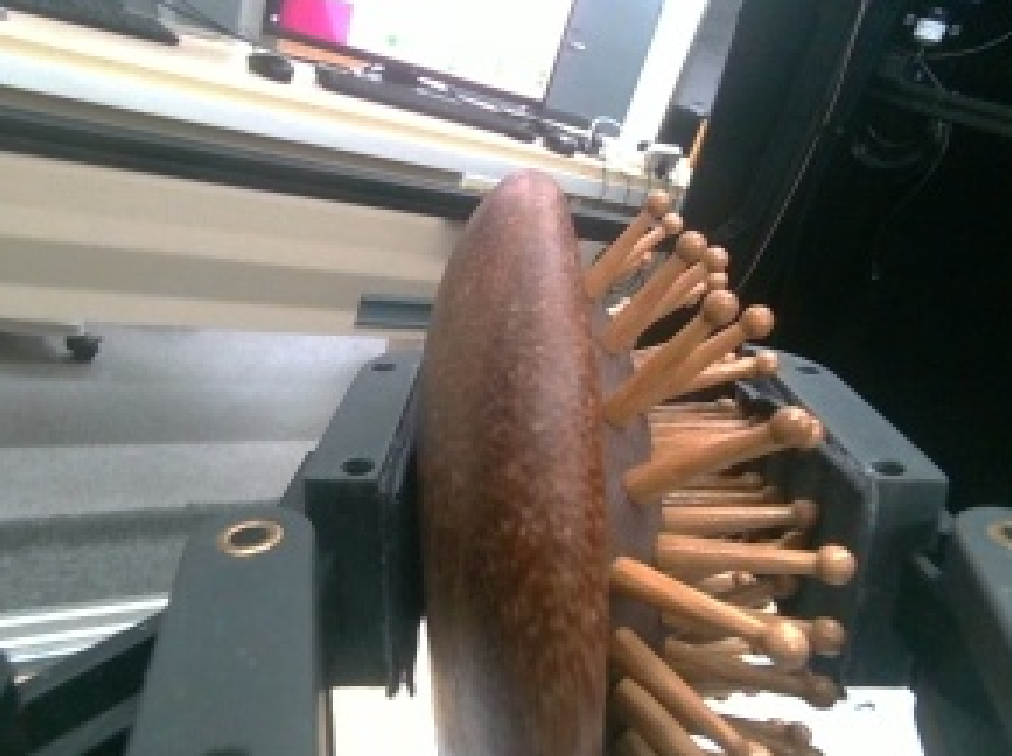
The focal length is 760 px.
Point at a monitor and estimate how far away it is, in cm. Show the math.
Pixel: (446, 12)
Edges: (264, 24), (565, 24)
Apparent size = 565 - 264 = 301 px
Physical size ≈ 62.5 cm
Depth = focal length * physical size / apparent size = 760 * 62.5 / 301 = 157.8 cm
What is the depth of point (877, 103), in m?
1.262
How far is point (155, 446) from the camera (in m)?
1.498
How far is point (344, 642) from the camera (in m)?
0.081
